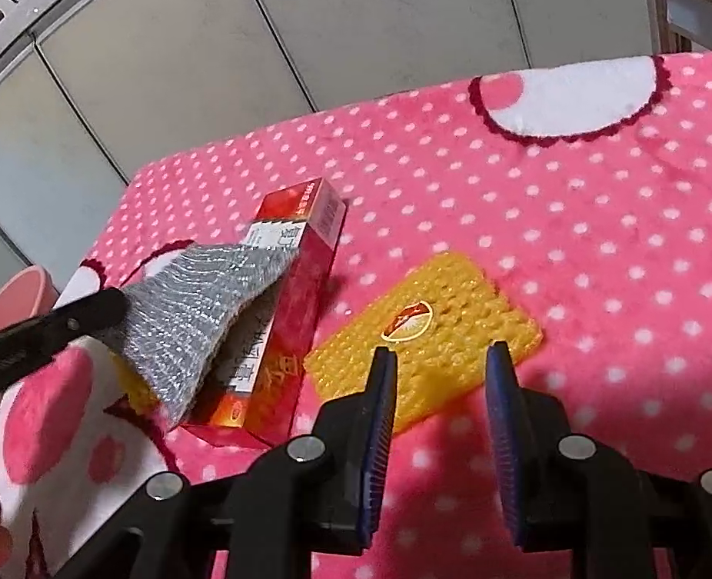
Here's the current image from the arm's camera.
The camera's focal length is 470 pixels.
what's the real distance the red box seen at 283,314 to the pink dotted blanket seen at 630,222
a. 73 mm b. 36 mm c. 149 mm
c

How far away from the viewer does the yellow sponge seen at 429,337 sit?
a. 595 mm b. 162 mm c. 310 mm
b

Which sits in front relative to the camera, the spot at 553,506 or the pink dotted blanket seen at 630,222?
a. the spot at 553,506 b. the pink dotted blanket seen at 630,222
a

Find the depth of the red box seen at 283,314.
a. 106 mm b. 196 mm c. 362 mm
b

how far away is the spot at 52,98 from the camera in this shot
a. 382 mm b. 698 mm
b

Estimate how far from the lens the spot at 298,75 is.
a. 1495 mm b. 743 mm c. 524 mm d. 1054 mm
b

